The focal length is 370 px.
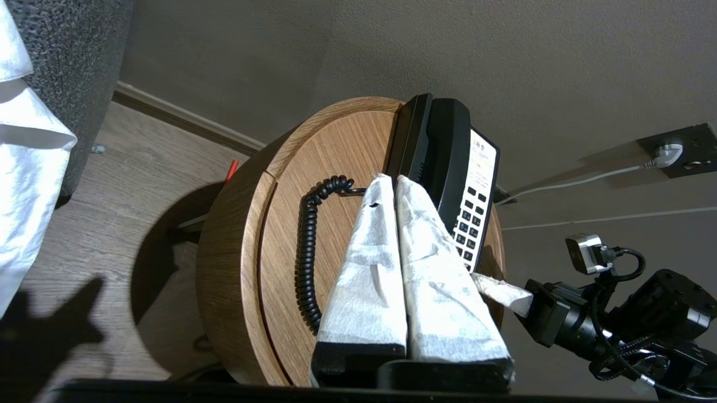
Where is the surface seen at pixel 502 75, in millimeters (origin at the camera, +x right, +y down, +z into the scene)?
(197, -192, 518)

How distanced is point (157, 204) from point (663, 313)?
2.852 feet

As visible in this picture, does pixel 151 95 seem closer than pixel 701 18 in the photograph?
No

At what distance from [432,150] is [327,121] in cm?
12.1

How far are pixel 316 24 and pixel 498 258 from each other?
1.387 feet

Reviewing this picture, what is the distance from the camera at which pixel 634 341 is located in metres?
0.37

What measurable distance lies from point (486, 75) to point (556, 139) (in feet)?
0.75

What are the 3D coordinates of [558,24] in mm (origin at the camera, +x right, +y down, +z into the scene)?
(225, -215, 419)

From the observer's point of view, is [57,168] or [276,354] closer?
[57,168]

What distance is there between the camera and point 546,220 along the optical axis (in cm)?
107.9

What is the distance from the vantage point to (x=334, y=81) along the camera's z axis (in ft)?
1.96

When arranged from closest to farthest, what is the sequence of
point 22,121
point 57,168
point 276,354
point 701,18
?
point 22,121 < point 57,168 < point 276,354 < point 701,18

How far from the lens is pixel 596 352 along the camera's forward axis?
0.39 m

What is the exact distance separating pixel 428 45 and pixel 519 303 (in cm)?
34.6

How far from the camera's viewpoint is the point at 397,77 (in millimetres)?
562

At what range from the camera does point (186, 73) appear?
25.31 inches

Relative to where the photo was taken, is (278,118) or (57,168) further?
(278,118)

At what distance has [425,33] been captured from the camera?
464mm

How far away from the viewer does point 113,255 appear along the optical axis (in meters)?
0.74

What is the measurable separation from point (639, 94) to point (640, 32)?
0.13 metres

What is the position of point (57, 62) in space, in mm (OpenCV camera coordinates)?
(-170, -82, 197)

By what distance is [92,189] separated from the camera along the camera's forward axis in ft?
2.40

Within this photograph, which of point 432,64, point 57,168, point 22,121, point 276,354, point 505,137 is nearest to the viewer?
point 22,121
